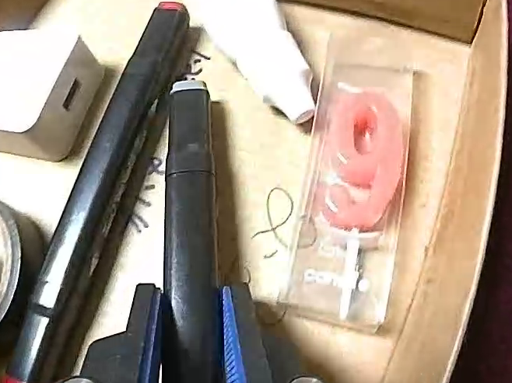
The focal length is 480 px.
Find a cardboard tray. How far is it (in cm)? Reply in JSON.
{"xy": [486, 100], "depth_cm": 10.7}
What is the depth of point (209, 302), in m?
0.12
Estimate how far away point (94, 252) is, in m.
0.14
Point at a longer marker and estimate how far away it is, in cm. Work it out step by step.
Pixel: (105, 193)
Edges: (72, 189), (118, 207)
Apparent span = √((118 − 72)² + (207 − 189)²) = 49 px
Physical span ≈ 1.5 cm
Depth = focal length × physical span ÷ apparent span = 480 × 1.5 ÷ 49 = 14.7 cm
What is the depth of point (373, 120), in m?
0.13
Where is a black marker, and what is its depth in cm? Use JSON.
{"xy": [188, 255], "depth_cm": 12.2}
